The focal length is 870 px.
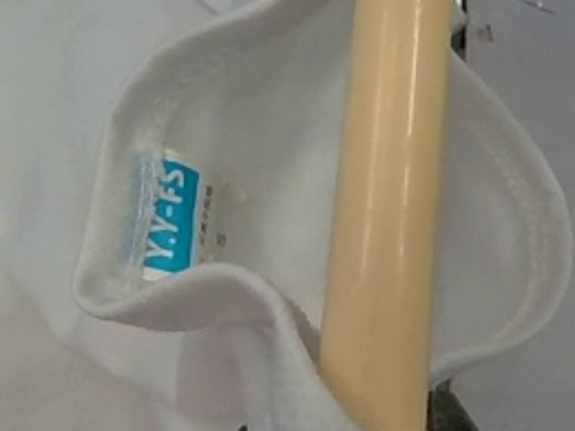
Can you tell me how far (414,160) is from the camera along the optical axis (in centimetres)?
12.3

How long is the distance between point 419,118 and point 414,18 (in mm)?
16

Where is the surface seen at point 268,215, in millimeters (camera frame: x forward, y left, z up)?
(174, 3, 0)

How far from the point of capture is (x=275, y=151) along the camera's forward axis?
17.5 cm

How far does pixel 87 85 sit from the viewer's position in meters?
0.413

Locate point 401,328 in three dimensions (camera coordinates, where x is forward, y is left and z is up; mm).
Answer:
(113, -15, -15)

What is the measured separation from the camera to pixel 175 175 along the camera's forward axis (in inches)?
6.83

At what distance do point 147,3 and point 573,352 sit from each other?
26.1 centimetres

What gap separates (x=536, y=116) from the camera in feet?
1.389

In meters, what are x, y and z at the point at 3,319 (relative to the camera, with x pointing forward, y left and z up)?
(0.399, 0.124, -0.047)

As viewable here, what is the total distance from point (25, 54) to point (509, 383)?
0.885 feet

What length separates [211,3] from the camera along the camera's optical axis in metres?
0.417

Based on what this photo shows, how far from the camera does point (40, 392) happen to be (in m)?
0.396

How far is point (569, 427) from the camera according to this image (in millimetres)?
408

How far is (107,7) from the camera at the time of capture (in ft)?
1.369
